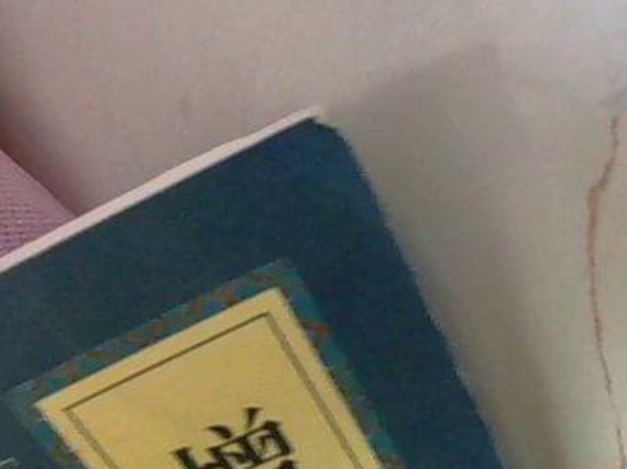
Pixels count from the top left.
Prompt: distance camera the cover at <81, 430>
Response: about 0.087 metres

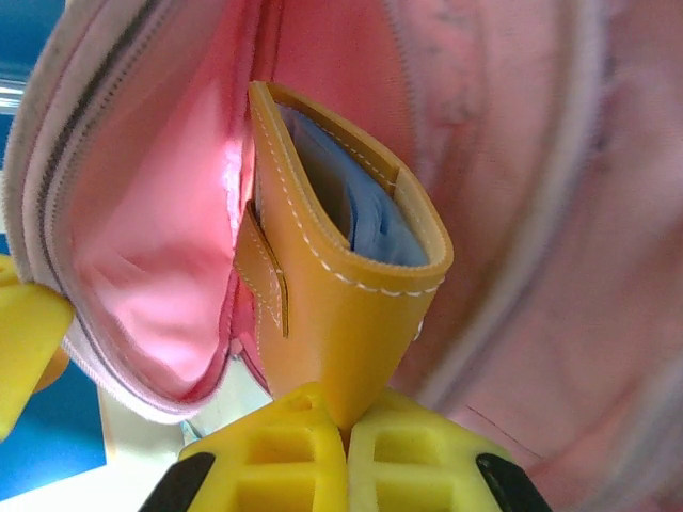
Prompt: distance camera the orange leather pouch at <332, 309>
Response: about 0.067 metres

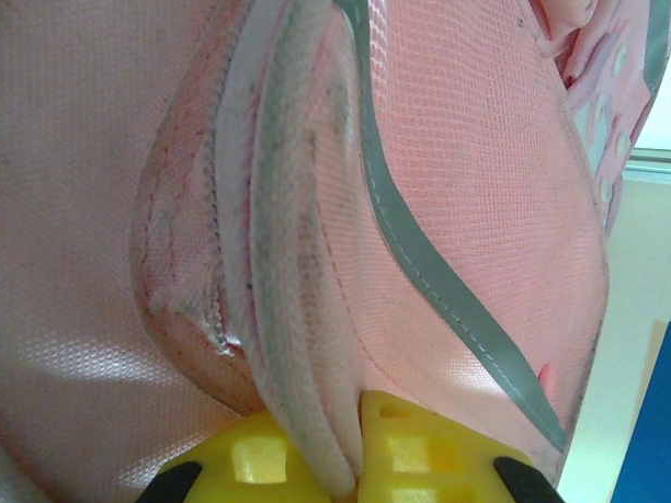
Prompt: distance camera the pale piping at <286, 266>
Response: about 0.070 metres

